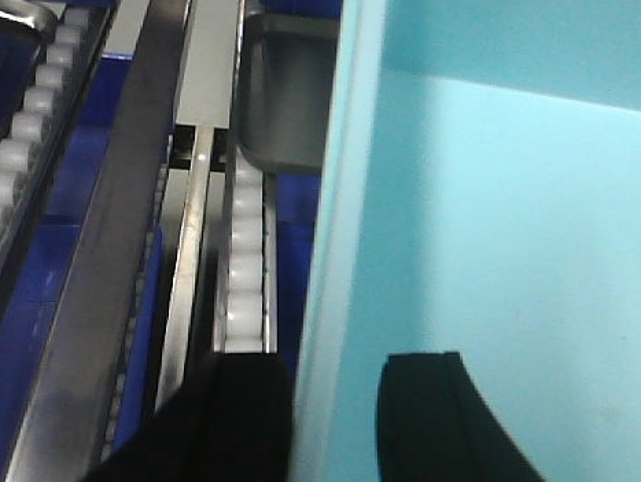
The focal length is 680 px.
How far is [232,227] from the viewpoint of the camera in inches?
19.36

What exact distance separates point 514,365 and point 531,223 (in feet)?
0.148

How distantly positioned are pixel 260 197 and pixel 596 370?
34.0 cm

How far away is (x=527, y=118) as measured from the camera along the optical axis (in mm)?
237

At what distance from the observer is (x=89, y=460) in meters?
0.344

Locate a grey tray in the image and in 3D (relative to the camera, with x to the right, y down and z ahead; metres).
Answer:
(290, 94), at (-0.027, -0.131, 0.601)

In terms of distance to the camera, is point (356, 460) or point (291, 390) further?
point (356, 460)

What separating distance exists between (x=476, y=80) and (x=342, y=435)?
0.437 feet

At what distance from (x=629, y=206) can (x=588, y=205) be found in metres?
0.014

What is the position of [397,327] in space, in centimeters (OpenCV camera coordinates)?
(2.5, 2.8, 22.3)

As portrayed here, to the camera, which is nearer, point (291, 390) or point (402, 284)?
point (291, 390)

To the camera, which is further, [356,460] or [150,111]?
[150,111]

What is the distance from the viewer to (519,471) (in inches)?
3.25

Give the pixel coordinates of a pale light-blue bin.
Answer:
(566,246)

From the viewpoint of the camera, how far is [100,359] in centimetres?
38.2

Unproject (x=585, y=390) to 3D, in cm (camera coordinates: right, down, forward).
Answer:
(8.0, 4.5, 20.9)

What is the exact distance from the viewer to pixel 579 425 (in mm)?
209

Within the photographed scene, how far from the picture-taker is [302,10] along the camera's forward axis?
65.7cm

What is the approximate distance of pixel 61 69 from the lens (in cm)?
60.4
